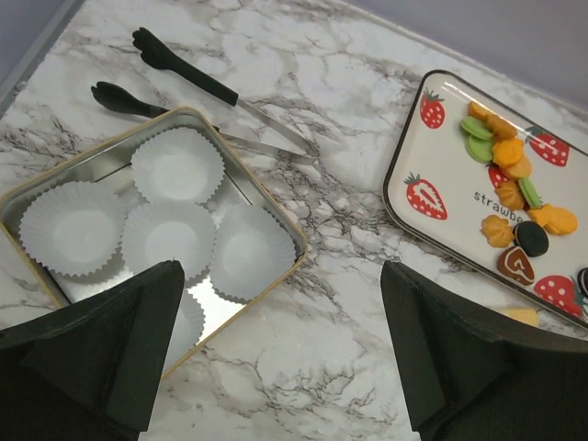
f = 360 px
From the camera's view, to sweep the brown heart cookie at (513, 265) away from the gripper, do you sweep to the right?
yes
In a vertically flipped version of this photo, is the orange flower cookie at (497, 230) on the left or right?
right
